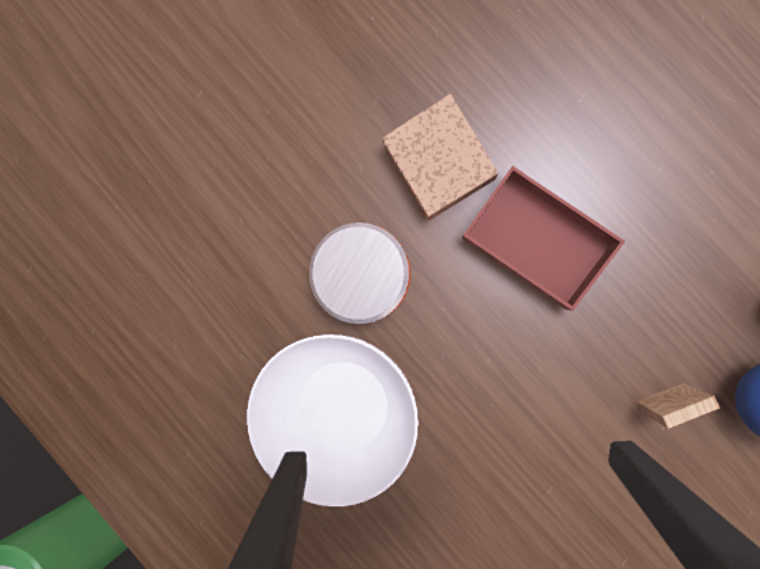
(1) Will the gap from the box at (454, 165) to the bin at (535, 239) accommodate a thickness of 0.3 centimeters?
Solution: Yes.
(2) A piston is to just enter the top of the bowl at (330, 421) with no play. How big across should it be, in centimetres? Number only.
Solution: 13.6
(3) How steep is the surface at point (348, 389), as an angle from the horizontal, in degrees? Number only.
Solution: 0
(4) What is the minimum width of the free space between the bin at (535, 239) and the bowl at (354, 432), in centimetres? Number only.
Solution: 11.6
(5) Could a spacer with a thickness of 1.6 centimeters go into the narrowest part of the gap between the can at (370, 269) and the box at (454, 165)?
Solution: Yes.
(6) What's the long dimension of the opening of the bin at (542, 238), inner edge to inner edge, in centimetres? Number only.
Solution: 10.2
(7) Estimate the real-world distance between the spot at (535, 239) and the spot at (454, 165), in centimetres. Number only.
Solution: 9.4
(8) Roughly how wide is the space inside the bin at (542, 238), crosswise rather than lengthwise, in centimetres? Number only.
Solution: 6.2
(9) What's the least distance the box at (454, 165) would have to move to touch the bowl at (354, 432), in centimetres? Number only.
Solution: 11.6
